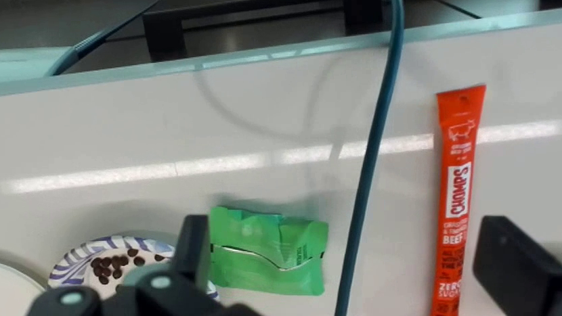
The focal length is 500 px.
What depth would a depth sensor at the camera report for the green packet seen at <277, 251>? 396 millimetres
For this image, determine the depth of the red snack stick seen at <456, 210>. 400 millimetres
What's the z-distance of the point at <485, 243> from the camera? 157 millimetres
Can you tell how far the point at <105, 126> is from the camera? 376 millimetres
